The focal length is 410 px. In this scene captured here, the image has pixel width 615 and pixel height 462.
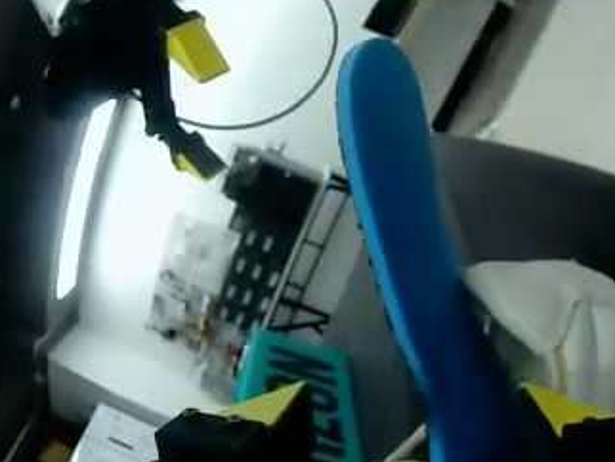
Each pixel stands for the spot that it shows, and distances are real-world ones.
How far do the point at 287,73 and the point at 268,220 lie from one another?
1.05m

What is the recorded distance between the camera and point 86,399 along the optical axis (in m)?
3.02

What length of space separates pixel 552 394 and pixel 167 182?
3.23 meters

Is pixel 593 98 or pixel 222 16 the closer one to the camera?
pixel 593 98

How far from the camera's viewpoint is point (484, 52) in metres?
2.65

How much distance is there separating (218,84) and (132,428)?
2.76 meters

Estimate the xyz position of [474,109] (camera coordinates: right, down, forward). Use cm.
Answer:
(111.2, -84.7, 250.8)

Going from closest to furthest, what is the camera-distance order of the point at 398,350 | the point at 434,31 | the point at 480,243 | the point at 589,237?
the point at 589,237, the point at 480,243, the point at 398,350, the point at 434,31

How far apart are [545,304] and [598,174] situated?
20.1 cm

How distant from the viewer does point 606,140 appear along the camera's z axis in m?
1.16

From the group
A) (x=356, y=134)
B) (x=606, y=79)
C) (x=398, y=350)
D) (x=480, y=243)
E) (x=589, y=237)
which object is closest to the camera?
(x=356, y=134)

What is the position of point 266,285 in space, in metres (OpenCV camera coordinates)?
(-0.304, 0.386, 2.897)

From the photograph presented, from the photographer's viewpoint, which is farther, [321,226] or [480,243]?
[321,226]

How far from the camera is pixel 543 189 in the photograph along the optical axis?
301 millimetres

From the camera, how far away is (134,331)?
136.80 inches

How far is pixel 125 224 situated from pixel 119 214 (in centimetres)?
9.4

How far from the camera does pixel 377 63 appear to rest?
10.8 cm

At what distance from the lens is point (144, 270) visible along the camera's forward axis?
3.29 m

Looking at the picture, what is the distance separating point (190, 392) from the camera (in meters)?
3.45

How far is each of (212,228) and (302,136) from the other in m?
0.95

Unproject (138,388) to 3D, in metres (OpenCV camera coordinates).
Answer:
(-1.581, 1.345, 3.198)

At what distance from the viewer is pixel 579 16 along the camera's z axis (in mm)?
1552

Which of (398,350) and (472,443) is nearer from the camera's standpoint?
(472,443)
